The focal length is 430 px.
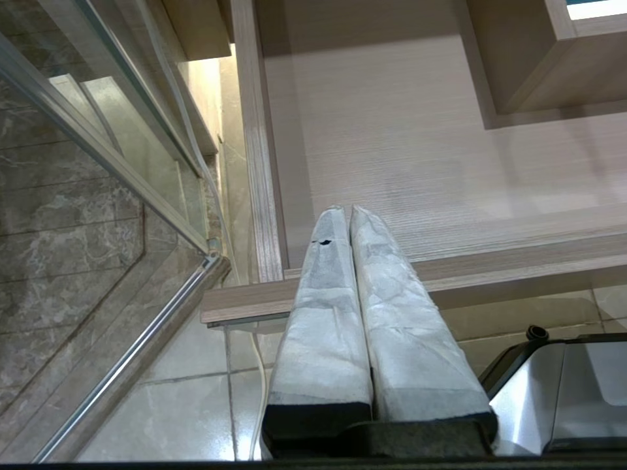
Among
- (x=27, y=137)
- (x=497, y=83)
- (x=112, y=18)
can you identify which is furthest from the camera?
(x=27, y=137)

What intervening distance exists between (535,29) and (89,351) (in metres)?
0.67

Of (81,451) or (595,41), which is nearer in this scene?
(595,41)

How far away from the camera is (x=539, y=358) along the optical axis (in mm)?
414

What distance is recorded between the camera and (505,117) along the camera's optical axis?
1.537 feet

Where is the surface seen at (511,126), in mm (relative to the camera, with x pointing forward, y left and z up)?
(466, -213, 118)

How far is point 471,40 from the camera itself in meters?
0.49

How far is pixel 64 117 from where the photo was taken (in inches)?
10.93

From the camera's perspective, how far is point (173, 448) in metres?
0.60

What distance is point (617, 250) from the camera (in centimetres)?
22.3

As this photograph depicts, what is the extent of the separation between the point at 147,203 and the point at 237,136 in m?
0.35

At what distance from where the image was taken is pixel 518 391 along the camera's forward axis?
40.7 cm

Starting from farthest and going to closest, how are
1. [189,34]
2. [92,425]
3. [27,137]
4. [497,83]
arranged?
[27,137], [92,425], [189,34], [497,83]

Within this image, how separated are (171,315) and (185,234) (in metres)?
0.15

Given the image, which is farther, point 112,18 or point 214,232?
point 214,232

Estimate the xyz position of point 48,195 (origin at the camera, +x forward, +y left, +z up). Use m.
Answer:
(0.680, 0.433, 0.064)

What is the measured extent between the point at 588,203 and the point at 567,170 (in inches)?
1.60

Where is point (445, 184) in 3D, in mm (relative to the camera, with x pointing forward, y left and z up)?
(446, -136, 52)

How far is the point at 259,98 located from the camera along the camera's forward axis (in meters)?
0.33

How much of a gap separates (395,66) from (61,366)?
60.5 cm

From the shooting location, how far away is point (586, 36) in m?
0.36

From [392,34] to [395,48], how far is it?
0.02 meters

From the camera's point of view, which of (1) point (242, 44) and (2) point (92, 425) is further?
(2) point (92, 425)
